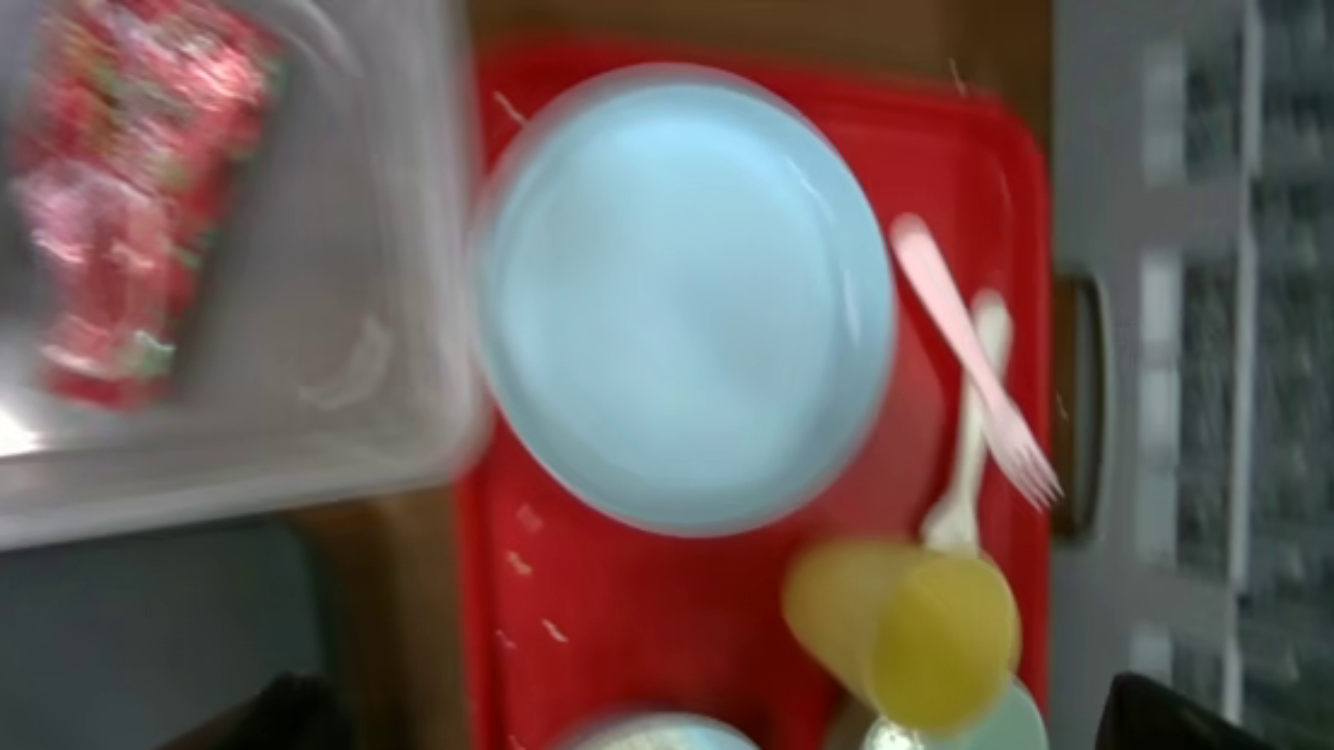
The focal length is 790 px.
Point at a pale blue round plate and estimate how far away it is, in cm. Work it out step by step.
Pixel: (688, 290)
Edge pixels: (673, 69), (700, 533)
Apparent size = √((700 - 673)² + (533 - 69)²) = 465 px
Actual size ≈ 19.0 cm
Distance from the camera = focal length · actual size / apparent size = 790 · 19.0 / 465 = 32.3 cm
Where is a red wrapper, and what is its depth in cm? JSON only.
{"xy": [153, 88], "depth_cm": 24.3}
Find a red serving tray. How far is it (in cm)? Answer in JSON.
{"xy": [618, 616], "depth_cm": 33.6}
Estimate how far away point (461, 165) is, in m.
0.29
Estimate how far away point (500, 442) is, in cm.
31.0
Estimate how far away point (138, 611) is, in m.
0.26
